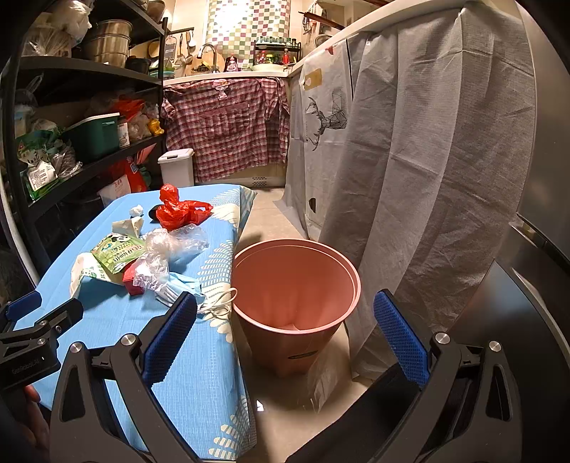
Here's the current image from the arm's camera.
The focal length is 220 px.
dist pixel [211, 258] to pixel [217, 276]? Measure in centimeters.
5.5
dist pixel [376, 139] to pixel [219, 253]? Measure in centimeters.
38.0
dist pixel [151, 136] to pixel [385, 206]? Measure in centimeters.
131.7
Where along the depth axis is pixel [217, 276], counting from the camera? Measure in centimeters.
32.4
